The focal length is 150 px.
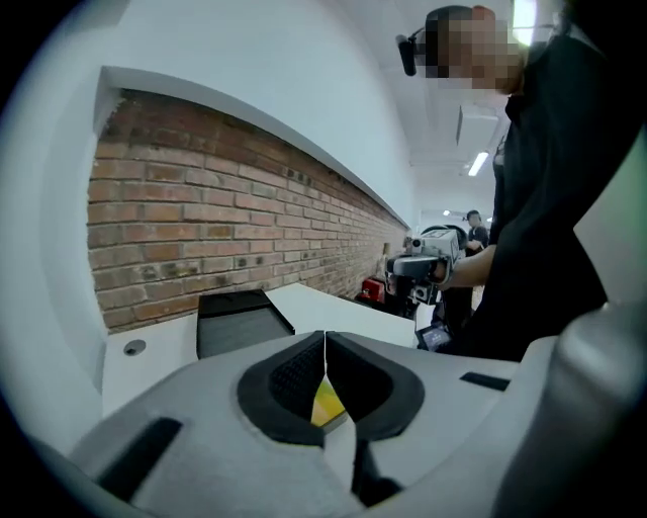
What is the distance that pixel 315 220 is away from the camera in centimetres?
88.3

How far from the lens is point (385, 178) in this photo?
4.600ft

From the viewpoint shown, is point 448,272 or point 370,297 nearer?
point 448,272

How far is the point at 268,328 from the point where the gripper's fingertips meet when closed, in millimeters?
287

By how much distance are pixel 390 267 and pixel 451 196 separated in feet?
15.696

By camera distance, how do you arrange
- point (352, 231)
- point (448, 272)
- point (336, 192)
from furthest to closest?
point (352, 231)
point (336, 192)
point (448, 272)

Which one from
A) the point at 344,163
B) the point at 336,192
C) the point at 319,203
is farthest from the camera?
the point at 336,192

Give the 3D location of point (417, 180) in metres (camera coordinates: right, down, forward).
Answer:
(2.544, -2.017, 3.484)

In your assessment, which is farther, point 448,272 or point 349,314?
point 349,314

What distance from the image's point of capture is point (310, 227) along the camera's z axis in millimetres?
857

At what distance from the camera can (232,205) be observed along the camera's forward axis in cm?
49.1

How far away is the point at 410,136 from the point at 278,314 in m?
3.445

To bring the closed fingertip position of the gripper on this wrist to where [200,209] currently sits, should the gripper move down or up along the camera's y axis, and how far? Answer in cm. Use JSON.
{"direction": "up", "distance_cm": 20.1}

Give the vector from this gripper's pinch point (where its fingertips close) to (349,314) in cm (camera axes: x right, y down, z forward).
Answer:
(9.4, 16.9, 44.4)

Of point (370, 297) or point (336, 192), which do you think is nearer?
point (336, 192)

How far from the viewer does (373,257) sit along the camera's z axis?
6.356 ft

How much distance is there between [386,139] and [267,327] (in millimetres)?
1893

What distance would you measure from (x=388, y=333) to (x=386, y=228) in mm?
2094

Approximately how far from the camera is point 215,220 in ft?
1.489

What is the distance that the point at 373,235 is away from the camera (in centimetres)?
177.6

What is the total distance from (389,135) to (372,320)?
6.303 ft

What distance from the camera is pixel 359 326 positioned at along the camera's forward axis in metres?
0.480

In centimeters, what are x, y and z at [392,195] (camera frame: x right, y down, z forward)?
(87.1, -74.0, 172.2)

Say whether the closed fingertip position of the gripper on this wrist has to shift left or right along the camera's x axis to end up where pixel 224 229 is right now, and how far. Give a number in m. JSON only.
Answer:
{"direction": "left", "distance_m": 0.353}

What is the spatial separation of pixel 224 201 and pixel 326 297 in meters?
0.565

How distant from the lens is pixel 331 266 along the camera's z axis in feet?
3.623

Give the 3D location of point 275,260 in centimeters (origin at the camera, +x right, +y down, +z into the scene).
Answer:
(-21.8, 2.3, 69.5)
